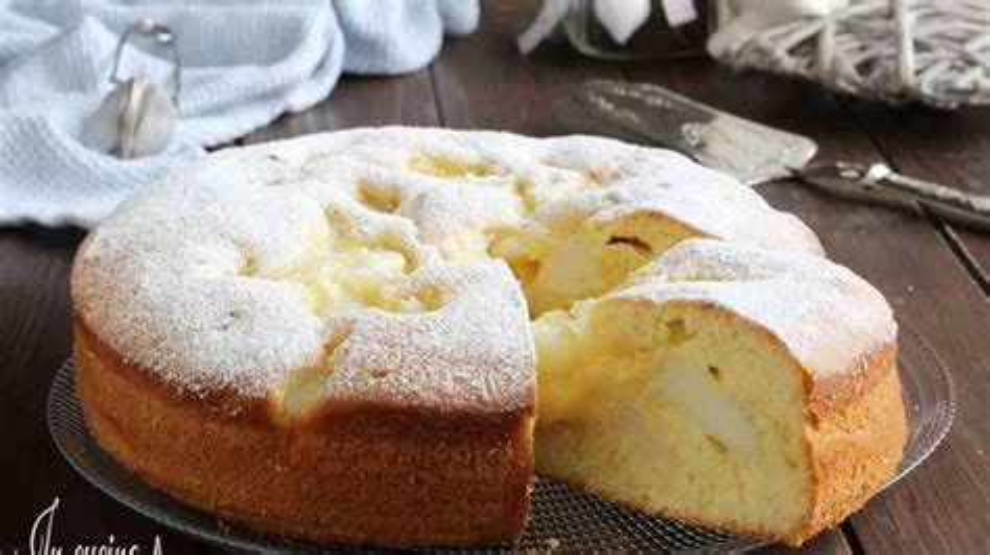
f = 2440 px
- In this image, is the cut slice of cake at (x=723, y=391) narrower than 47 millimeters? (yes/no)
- no
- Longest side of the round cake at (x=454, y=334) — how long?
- 247 millimeters
